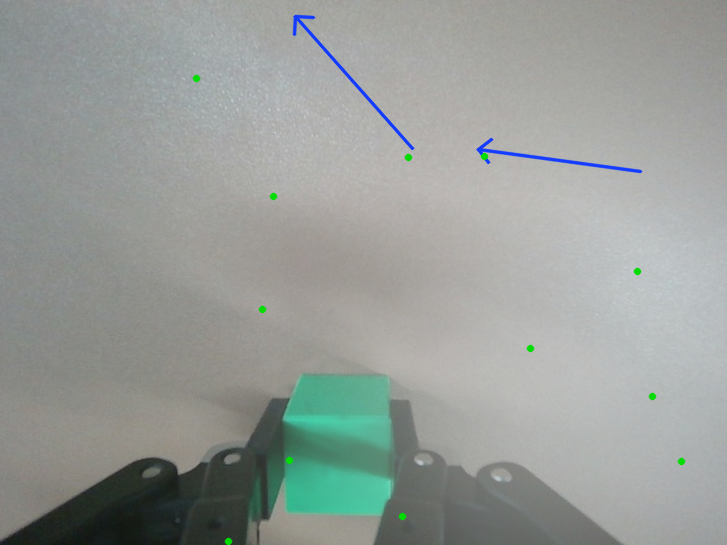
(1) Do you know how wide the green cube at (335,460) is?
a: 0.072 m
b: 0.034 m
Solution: b
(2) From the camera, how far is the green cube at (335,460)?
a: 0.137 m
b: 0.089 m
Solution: a
